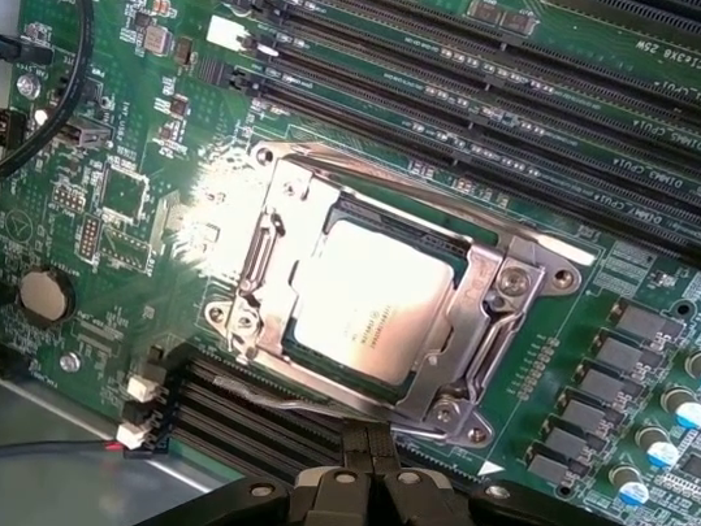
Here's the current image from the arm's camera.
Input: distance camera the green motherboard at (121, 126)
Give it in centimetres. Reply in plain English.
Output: 16.5 cm or so.
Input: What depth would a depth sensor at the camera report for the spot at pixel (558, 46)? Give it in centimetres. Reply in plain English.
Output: Depth: 13.3 cm.
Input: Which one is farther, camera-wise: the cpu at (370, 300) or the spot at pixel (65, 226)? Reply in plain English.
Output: Probably the spot at pixel (65, 226).
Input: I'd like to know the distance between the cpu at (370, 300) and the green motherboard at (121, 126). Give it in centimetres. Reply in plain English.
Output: Close to 9.9 cm.
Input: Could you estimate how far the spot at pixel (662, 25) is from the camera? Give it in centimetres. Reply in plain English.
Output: Around 12.6 cm.
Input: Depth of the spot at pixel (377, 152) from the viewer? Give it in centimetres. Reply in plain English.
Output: Somewhere near 14.8 cm.
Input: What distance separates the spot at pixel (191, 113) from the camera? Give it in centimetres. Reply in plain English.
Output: Depth: 15.9 cm.
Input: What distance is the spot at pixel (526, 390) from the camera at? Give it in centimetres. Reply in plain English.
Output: Close to 15.4 cm.
